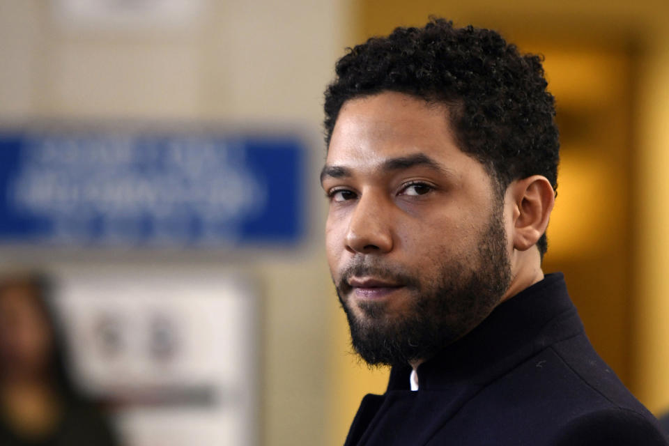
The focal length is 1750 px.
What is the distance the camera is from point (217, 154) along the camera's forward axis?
7699 millimetres

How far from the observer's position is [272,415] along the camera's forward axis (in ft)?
25.6

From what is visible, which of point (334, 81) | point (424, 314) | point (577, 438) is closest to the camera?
point (577, 438)

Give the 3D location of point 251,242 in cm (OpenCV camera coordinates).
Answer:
(-37, 9, 783)

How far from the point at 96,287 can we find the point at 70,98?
0.85 m

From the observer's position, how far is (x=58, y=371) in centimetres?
783

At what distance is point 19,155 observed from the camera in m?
7.73

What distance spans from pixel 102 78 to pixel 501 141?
5.52 meters

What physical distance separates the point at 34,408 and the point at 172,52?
1702 mm

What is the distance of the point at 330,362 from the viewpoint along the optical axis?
7.86m

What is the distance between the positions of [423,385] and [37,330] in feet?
18.1

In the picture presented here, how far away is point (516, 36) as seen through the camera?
8656 mm

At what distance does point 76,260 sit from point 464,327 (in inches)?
218

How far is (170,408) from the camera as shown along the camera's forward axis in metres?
7.79

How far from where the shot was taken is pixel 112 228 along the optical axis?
778cm

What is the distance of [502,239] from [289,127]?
17.5 ft

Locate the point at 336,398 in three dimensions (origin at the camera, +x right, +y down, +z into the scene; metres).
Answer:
(0.01, 0.79, 7.85)

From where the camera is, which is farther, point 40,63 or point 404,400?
point 40,63

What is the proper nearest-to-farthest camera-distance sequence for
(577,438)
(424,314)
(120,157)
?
(577,438), (424,314), (120,157)

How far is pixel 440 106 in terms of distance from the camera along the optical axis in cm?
243

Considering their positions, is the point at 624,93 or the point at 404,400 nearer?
the point at 404,400

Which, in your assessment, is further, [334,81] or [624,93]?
[624,93]

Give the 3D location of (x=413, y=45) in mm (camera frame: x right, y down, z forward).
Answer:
(116, -260, 2570)
